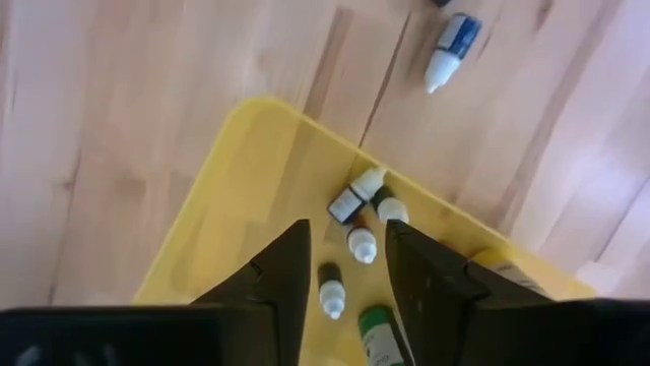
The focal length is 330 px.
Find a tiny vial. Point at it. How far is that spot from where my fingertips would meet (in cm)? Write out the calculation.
Where the fingertips would meet: pixel (355, 237), depth ≈ 10.9 cm
Tiny vial: pixel (358, 193), depth ≈ 22.0 cm
Forward = object depth - fingertip depth = 22.0 - 10.9 = 11.1 cm
Right of the fingertips ≈ 1.3 cm
Down from the fingertips ≈ -1.0 cm
Distance = √(forward² + right² + down²) = √(11.1² + 1.3² + (-1.0)²) = 11.2 cm
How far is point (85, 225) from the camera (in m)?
0.23
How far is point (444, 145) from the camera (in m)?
0.23
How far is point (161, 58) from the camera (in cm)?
20.2
